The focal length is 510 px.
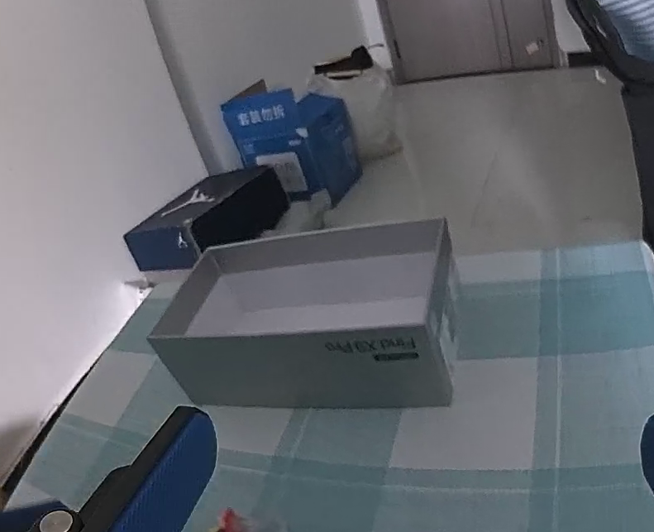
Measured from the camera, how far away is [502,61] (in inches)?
87.14

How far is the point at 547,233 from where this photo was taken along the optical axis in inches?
42.21

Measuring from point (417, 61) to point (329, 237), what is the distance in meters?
2.337

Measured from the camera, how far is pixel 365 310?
352 mm

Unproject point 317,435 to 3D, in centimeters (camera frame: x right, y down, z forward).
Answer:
(-0.8, 9.7, 28.2)

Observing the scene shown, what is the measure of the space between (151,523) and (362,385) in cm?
20.0

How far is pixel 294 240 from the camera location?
0.350 metres

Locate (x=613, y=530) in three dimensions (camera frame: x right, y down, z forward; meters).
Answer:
(0.116, 0.115, 0.171)

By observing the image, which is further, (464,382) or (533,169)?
(533,169)

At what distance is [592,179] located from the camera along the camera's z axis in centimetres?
120.3

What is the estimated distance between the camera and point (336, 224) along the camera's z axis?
1.423 metres

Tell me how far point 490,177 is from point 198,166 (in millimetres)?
837

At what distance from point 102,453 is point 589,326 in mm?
338

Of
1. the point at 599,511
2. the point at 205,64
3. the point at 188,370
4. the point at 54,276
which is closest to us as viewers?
the point at 599,511

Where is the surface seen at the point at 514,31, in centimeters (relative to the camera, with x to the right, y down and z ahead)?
(83.9, -111.5, 209.6)

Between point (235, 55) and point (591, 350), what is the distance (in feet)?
5.092

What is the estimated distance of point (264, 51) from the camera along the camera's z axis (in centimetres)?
167.8

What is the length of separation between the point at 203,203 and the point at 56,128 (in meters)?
0.404

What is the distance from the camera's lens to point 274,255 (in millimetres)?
362

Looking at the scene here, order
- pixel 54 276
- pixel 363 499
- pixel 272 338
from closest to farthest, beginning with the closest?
pixel 363 499
pixel 272 338
pixel 54 276

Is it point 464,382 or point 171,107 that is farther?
point 171,107

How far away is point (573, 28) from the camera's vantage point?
195.5cm

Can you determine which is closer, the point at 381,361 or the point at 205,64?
the point at 381,361
